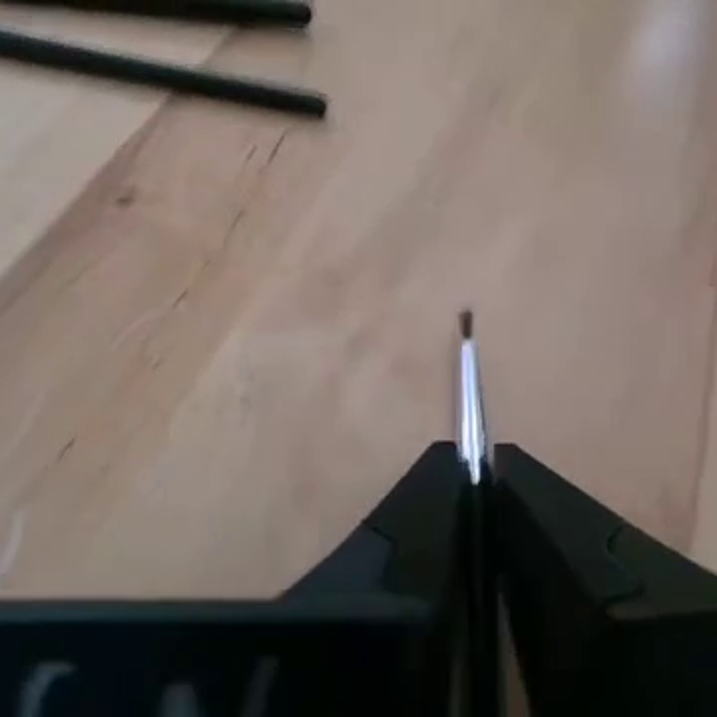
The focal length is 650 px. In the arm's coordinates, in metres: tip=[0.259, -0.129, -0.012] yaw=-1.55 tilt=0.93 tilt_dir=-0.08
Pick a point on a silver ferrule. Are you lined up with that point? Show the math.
Silver ferrule: at (471, 443)
Where the gripper would land if lowered vertically: (478, 477)
Offset right in the picture ≈ -0.001 m
Offset up in the picture ≈ 0.005 m
Picture right, in the arm's axes = (cos(yaw), sin(yaw)) = (cos(-1.55), sin(-1.55)) = (0.021, -1.000)
Picture up, in the arm's axes = (-sin(yaw), cos(yaw)) = (1.000, 0.021)
Move = offset right × picture right + offset up × picture up = -0.001 × (0.021, -1.000) + 0.005 × (1.000, 0.021) = (0.005, 0.001) m
Goal = tip + move = (0.259, -0.129) + (0.005, 0.001) = (0.264, -0.128) m
Length of the move = √(0.005² + 0.001²) = 0.005 m
Lined up (within 0.02 m)? 0.005 < 0.02, so yes
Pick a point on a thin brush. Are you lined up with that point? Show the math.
Thin brush: at (471, 389)
Where the gripper would land if lowered vertically: (478, 477)
Offset right in the picture ≈ -0.001 m
Offset up in the picture ≈ 0.016 m
Picture right, in the arm's axes = (cos(yaw), sin(yaw)) = (cos(-1.55), sin(-1.55)) = (0.021, -1.000)
Picture up, in the arm's axes = (-sin(yaw), cos(yaw)) = (1.000, 0.021)
Move = offset right × picture right + offset up × picture up = -0.001 × (0.021, -1.000) + 0.016 × (1.000, 0.021) = (0.016, 0.001) m
Goal = tip + move = (0.259, -0.129) + (0.016, 0.001) = (0.275, -0.128) m
Length of the move = √(0.016² + 0.001²) = 0.016 m
Lined up (within 0.02 m)? 0.016 < 0.02, so yes
